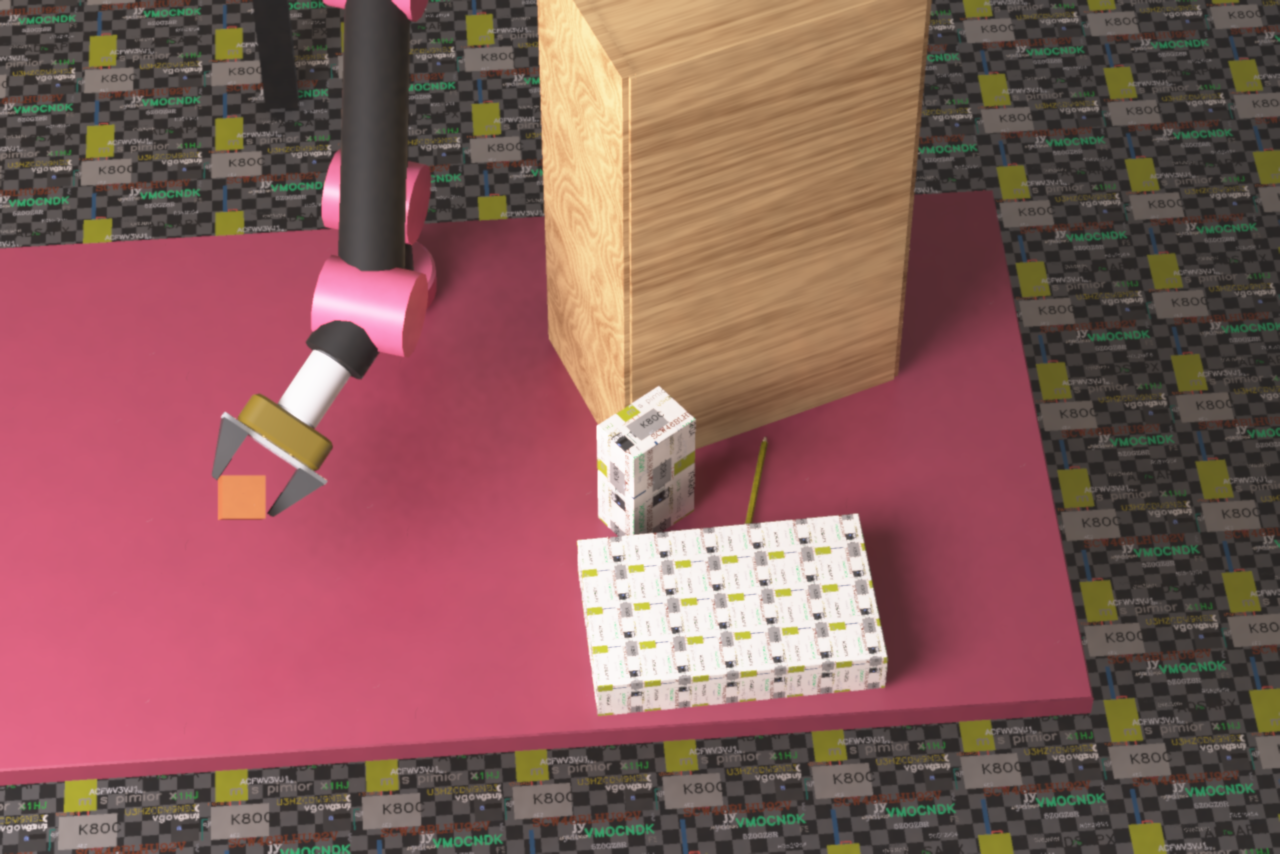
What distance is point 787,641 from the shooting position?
3559 mm

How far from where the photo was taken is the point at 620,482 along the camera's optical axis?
3.637m

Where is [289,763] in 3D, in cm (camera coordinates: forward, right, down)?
(355.6, -36.7, 35.3)

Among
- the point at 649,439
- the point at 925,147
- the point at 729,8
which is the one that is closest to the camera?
the point at 729,8

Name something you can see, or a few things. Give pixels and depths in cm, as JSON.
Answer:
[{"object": "box", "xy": [646, 466], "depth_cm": 360.7}, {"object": "pencil", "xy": [756, 481], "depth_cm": 375.7}]

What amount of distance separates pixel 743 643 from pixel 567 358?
0.463 metres

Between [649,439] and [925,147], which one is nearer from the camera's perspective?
[649,439]

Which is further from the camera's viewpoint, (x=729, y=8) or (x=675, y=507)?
(x=675, y=507)

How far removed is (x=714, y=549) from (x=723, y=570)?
3.0 cm

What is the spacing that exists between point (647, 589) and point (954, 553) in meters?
0.351

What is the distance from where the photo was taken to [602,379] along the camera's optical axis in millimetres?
3736

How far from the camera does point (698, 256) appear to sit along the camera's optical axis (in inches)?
139.60

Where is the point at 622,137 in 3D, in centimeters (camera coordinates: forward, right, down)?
(336.3, -1.7, -28.7)

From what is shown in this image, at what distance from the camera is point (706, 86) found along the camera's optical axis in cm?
335.5

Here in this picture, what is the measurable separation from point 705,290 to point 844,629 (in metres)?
0.387

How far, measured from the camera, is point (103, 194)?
5.216 m

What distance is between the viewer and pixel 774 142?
3463mm

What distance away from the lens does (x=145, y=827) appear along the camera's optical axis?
448.9 cm
